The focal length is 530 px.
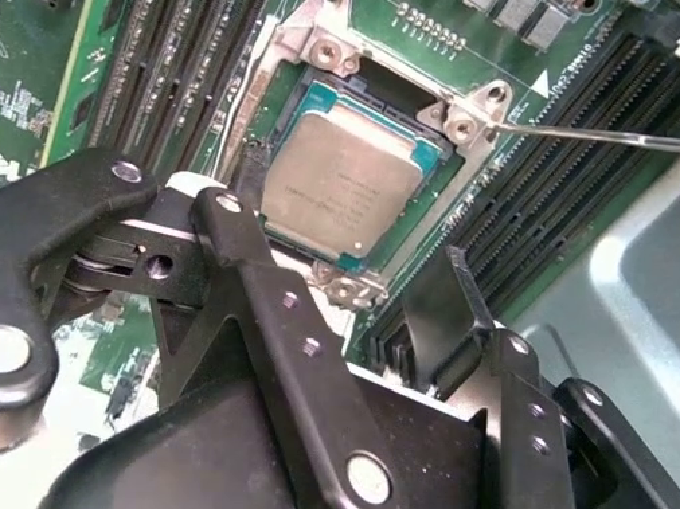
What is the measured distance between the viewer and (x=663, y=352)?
0.156m

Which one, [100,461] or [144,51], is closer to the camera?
[100,461]

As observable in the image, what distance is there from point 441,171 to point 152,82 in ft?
0.306

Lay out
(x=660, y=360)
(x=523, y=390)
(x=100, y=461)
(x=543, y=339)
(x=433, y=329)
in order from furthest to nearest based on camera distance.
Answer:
(x=543, y=339)
(x=660, y=360)
(x=433, y=329)
(x=523, y=390)
(x=100, y=461)

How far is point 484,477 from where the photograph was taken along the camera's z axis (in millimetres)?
80

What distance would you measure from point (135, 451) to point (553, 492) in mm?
59

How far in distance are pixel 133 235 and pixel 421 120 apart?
0.099 m

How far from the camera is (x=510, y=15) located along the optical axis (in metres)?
0.142

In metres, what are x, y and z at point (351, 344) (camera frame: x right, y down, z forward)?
(0.004, 0.036, 0.217)

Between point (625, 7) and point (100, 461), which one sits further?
point (625, 7)

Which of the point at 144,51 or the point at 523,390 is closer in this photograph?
the point at 523,390

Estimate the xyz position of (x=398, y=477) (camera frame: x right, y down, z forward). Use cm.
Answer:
(0.7, 2.7, 6.5)

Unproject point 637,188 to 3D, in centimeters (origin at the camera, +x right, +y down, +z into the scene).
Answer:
(9.8, -2.2, 18.2)

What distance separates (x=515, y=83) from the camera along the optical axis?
0.159 m

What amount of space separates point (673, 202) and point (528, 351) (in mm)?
93

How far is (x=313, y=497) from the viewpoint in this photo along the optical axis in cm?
5.9

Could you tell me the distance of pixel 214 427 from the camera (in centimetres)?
6.4

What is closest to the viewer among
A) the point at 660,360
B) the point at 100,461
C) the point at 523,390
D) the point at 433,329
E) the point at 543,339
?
the point at 100,461

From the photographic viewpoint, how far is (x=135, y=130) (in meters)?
0.159

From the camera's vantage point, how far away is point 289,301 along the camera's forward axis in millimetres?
84

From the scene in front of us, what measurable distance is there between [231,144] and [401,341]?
10.0 cm

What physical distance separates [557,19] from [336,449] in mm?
131

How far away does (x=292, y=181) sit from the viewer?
16.6 centimetres
